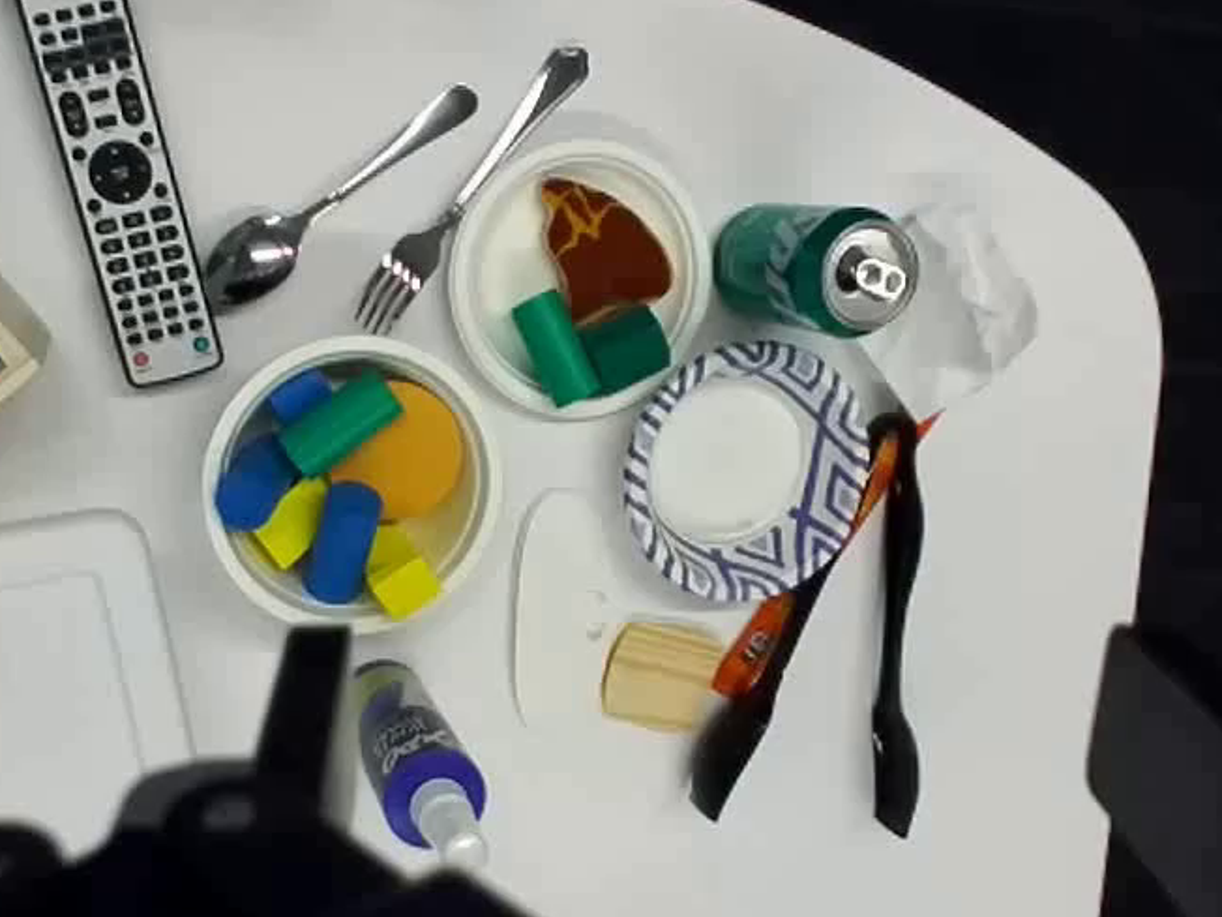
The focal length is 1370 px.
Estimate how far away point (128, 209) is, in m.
0.679
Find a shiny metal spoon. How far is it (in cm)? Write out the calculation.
Location: (255, 252)
Endpoints: (209, 293), (468, 86)
Apparent span = sqrt((468 - 209)**2 + (293 - 86)**2) = 332 px
Physical span ~ 17.6 cm
Distance from the camera = focal length * physical span / apparent span = 1370 * 17.6 / 332 = 72.6 cm
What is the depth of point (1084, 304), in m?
0.851
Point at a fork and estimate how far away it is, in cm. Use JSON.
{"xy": [405, 267], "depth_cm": 73.4}
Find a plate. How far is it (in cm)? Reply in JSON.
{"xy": [746, 449], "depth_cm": 80.5}
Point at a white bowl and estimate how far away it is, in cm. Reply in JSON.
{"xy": [456, 529], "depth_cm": 73.5}
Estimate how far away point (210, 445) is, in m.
0.677
